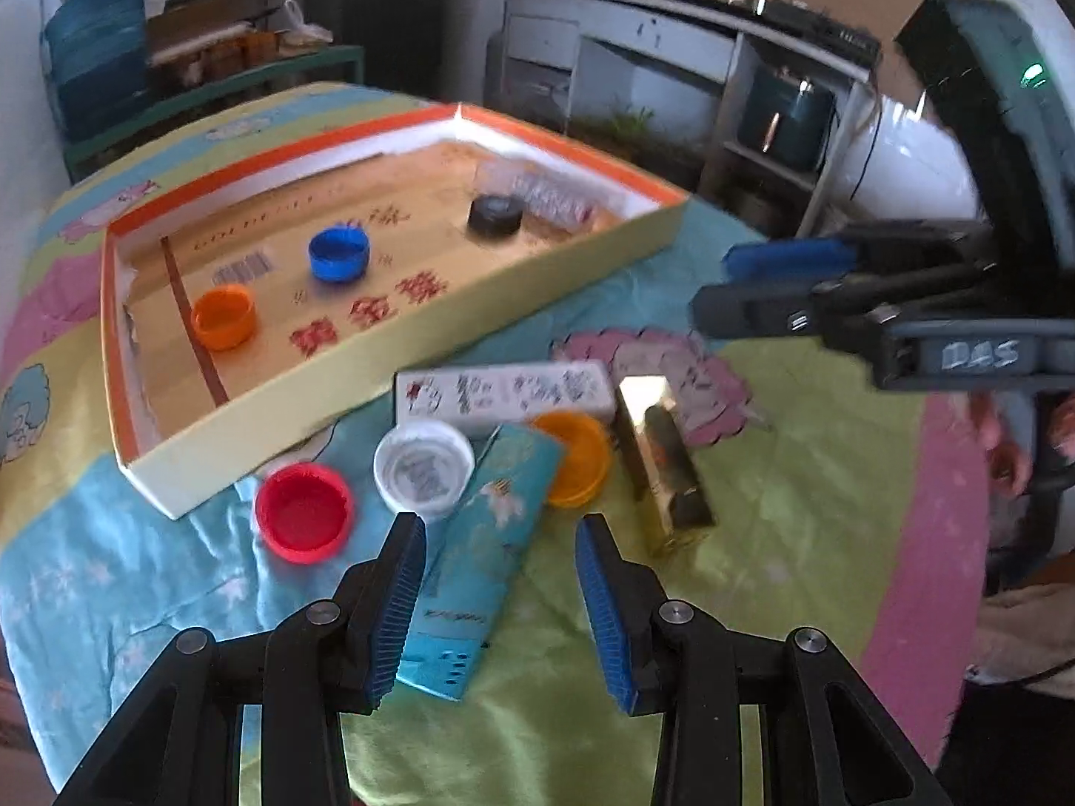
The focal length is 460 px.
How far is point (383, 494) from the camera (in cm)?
13.1
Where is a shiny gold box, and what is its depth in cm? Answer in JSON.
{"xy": [664, 465], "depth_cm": 13.6}
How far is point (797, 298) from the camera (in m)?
0.109
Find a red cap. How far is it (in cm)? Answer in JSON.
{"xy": [303, 509], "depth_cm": 12.8}
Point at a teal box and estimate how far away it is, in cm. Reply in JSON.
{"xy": [486, 551], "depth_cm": 11.7}
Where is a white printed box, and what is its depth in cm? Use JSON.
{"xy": [504, 393], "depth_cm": 15.6}
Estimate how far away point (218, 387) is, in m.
0.158
